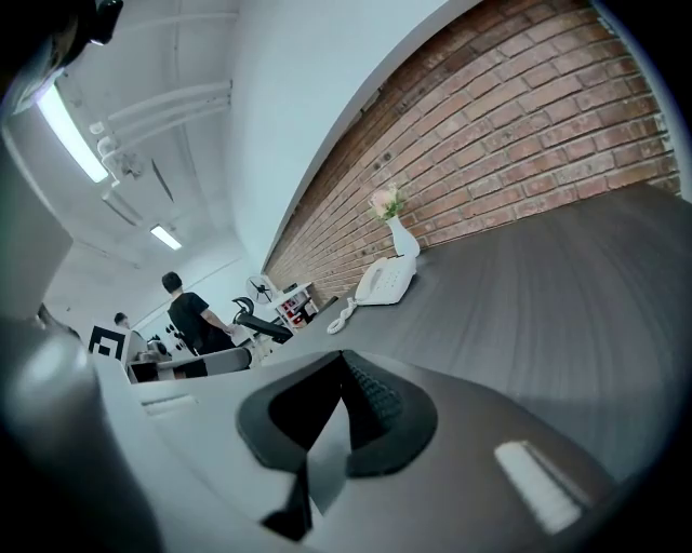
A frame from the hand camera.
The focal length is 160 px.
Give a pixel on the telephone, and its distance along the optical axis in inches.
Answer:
(385, 282), 19.9 inches
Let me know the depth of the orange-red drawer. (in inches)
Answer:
Orange-red drawer not found.
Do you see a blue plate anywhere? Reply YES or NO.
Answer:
NO.
